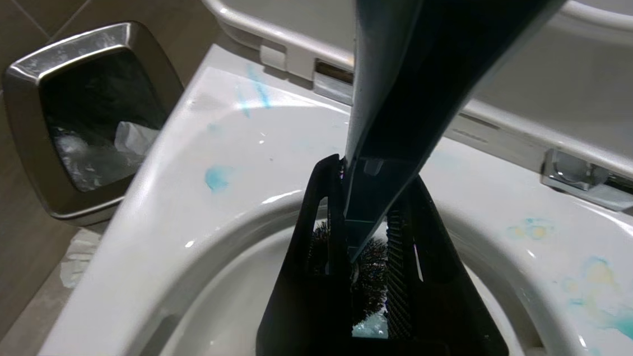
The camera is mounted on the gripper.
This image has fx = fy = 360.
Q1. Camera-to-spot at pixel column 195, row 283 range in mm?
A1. 261 mm

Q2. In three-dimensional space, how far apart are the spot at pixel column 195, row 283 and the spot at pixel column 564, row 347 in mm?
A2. 251 mm

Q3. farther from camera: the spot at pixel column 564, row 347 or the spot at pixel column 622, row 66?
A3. The spot at pixel column 564, row 347

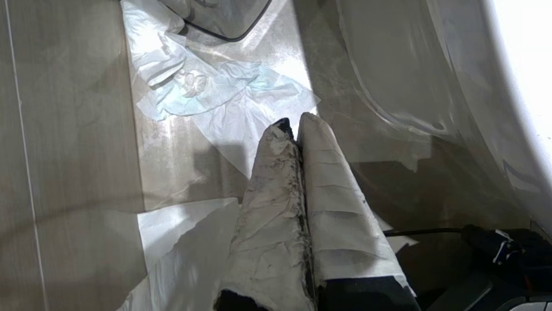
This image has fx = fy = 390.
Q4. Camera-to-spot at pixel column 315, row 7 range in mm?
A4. 629 mm

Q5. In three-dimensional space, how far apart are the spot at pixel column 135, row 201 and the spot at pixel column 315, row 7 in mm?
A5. 417 mm

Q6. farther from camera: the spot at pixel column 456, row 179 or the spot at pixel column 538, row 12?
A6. The spot at pixel column 456, row 179

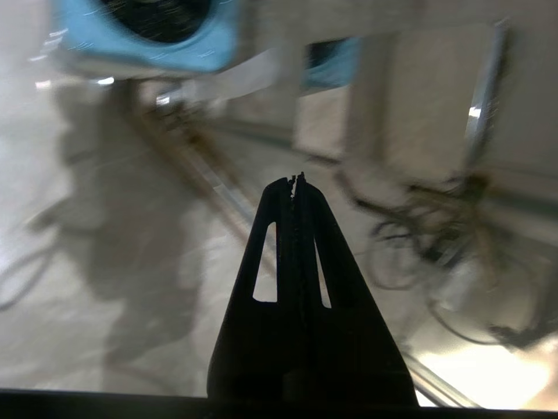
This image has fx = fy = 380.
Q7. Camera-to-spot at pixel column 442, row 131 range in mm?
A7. 151 mm

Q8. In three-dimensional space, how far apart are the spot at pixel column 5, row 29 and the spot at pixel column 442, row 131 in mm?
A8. 350 mm

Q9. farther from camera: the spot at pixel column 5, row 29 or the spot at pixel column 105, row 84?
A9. The spot at pixel column 105, row 84

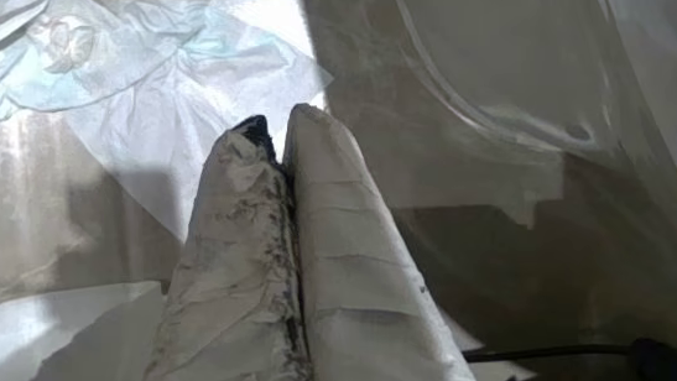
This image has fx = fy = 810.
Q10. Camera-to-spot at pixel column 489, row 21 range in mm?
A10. 633 mm

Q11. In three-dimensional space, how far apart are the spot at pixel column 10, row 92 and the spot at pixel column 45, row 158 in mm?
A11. 57 mm

